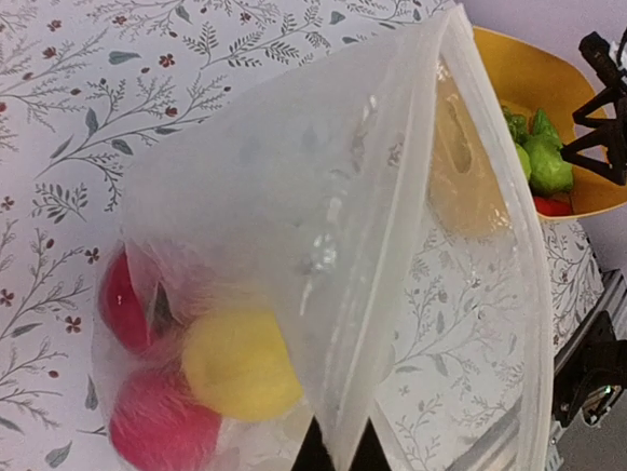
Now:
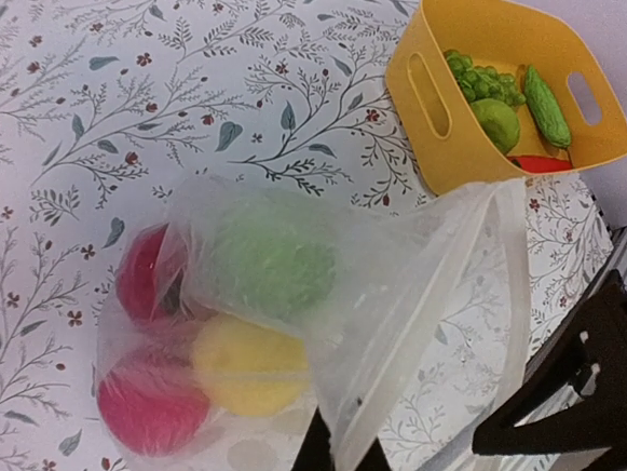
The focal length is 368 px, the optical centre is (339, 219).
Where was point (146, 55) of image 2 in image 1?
[169, 56]
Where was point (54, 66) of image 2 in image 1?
[71, 54]
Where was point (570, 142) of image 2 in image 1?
[572, 186]
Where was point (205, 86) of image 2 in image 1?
[228, 97]
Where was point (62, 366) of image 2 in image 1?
[55, 374]
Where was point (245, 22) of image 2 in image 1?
[272, 35]
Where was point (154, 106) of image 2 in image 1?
[174, 110]
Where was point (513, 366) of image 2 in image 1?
[508, 402]
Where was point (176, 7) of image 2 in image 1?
[203, 10]
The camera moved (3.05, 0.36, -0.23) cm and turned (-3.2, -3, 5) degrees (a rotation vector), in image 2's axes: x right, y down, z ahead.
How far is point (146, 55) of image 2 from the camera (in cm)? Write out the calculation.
Same point in image 1: (169, 56)
Lens distortion: too large to triangulate
Depth ≈ 30.9 cm
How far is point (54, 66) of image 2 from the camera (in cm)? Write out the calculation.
Same point in image 1: (71, 54)
Lens distortion: too large to triangulate
Depth ≈ 27.2 cm
